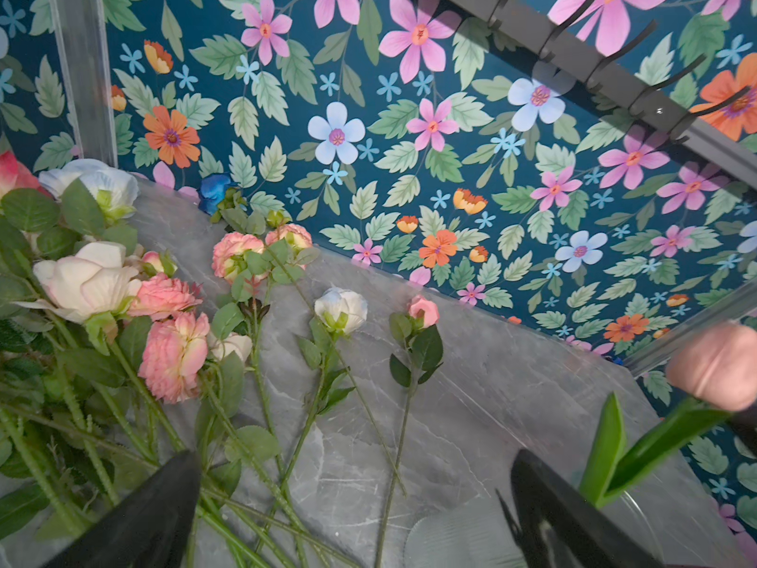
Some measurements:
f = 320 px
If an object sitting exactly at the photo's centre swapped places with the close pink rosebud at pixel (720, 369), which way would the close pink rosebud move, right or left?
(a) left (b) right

(a) left

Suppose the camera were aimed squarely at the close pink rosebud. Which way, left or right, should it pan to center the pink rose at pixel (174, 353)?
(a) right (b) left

(b) left

